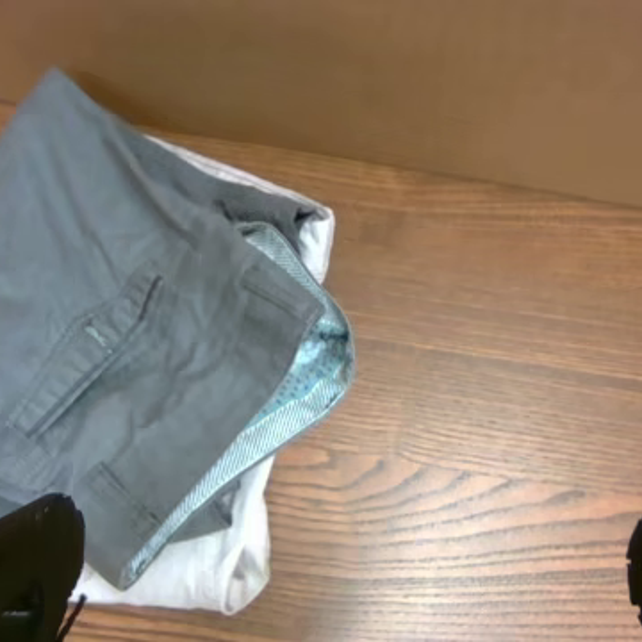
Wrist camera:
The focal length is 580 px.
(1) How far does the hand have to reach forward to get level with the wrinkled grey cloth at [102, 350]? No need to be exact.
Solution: 226 mm
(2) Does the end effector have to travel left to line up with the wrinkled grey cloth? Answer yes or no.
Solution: Yes
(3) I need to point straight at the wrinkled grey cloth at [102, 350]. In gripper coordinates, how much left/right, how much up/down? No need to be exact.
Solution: Left 151 mm, down 92 mm
